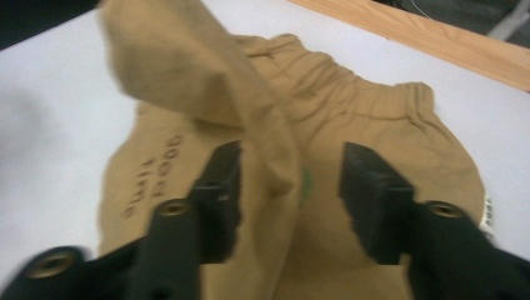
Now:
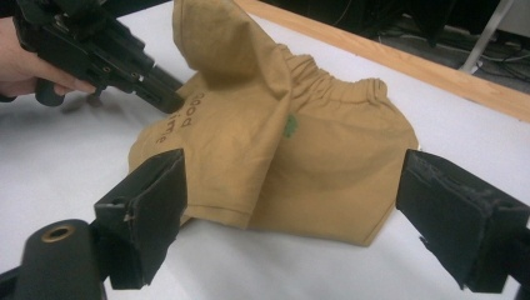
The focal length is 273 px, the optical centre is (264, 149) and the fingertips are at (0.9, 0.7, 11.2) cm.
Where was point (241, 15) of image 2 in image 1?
[212, 62]
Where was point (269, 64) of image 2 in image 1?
[264, 132]
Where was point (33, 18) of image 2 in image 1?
out of view
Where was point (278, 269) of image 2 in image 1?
out of view
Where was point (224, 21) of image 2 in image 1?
[186, 71]
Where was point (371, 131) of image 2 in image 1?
[416, 172]
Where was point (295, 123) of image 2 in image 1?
[309, 181]
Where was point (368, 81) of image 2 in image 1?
[407, 88]
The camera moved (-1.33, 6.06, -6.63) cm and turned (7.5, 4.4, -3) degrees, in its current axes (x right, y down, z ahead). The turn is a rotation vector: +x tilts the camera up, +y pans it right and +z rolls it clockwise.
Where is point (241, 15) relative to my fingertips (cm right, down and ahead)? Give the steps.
In image 1: (212, 62)
Lens distortion: small
Corrected for the turn = (212, 62) rotated by (-7.5, -4.4, 3) degrees = (196, 96)
Disparity in y = 96 − 15 = 81 px
Pixels from centre = 96 − 149 = -53 px
Depth = (focal length × move down − pixels from centre × move ahead) / disparity = (273 × 6.06 − (-53) × (-6.63)) / 81 = (1654.38 − 351.39) / 81 = 1302.99 / 81 = 16.1 cm
Right of the camera = (x − centre x) × depth / focal length = (241 − 264) × 16.1 / 273 = -1.4 cm
Down from the camera = (y − centre y) × depth / focal length = (15 − 149) × 16.1 / 273 = -7.9 cm
From the fingertips = (right, down, depth) − fingertips = (-1.4, -7.9, 16.1) − (0.9, 0.7, 11.2) = (-2.3, -8.6, 4.9) cm
Between the fingers? no
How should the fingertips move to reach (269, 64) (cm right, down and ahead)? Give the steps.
In image 1: (264, 132)
Lens distortion: small
Corrected for the turn = (264, 132) rotated by (-7.5, -4.4, 3) degrees = (243, 167)
Disparity in y = 167 − 64 = 103 px
Pixels from centre = 167 − 149 = 18 px
Depth = (focal length × move down − pixels from centre × move ahead) / disparity = (273 × 6.06 − 18 × (-6.63)) / 103 = (1654.38 − (-119.34)) / 103 = 1773.72 / 103 = 17.2 cm
Right of the camera = (x − centre x) × depth / focal length = (269 − 264) × 17.2 / 273 = 0.3 cm
Down from the camera = (y − centre y) × depth / focal length = (64 − 149) × 17.2 / 273 = -5.4 cm
From the fingertips = (right, down, depth) − fingertips = (0.3, -5.4, 17.2) − (0.9, 0.7, 11.2) = (-0.6, -6.1, 6.0) cm
Between the fingers? no
